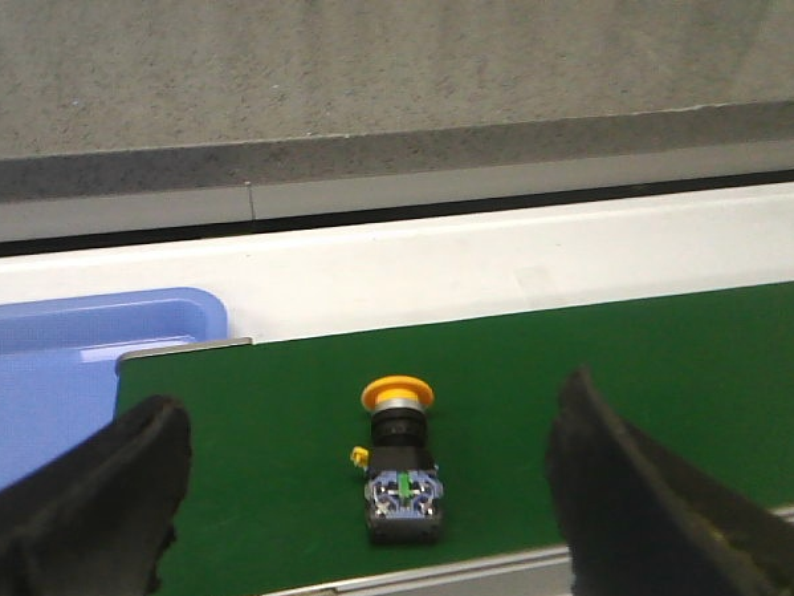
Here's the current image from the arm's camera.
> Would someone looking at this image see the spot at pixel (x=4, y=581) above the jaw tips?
no
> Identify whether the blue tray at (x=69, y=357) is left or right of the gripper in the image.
left
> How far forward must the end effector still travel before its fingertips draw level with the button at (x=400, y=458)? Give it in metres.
0.168 metres
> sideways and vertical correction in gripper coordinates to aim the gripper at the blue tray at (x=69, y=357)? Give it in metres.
left 0.210 metres / down 0.133 metres
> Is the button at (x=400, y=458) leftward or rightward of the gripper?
right
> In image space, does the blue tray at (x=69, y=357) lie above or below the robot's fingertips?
above
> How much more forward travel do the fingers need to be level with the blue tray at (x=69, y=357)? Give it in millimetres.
322 millimetres
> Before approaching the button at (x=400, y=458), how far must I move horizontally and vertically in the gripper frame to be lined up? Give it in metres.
right 0.015 metres / down 0.113 metres
